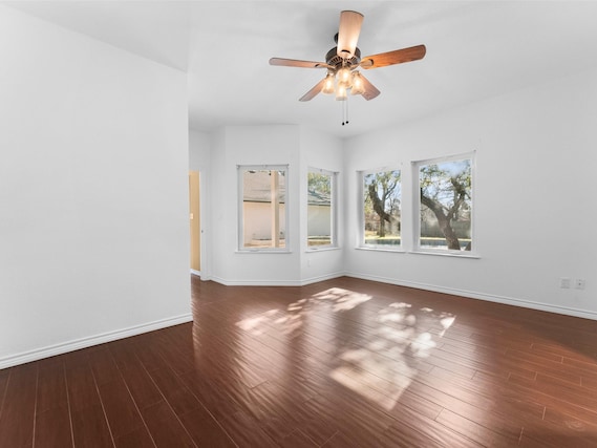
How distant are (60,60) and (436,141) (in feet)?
15.3

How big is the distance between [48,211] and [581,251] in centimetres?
539

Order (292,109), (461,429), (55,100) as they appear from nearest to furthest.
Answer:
(461,429), (55,100), (292,109)

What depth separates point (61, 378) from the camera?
6.51 ft

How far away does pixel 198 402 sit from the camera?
172 cm

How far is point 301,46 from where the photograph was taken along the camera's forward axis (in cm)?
264

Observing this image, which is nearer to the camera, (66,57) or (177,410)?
(177,410)

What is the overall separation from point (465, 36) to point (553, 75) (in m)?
1.60

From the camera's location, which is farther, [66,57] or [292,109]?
[292,109]

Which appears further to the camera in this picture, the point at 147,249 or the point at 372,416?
the point at 147,249

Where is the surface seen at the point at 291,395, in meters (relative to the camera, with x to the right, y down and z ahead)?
(-0.05, 1.10, 1.80)

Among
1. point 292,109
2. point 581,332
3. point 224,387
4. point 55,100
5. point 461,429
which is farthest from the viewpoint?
point 292,109

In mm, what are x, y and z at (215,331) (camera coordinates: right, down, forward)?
(-853, 1097, 2848)

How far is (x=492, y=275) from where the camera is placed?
12.7 ft

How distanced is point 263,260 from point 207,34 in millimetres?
3358

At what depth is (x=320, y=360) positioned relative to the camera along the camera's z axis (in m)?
2.25

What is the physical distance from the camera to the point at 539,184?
3488 mm

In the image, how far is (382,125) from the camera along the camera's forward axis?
16.1ft

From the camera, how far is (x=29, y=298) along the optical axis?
86.9 inches

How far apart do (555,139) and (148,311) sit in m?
4.99

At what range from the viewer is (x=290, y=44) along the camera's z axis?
2.60 meters

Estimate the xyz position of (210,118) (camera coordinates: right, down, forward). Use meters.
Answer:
(-1.41, -1.69, 4.43)

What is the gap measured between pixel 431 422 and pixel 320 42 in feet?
9.81
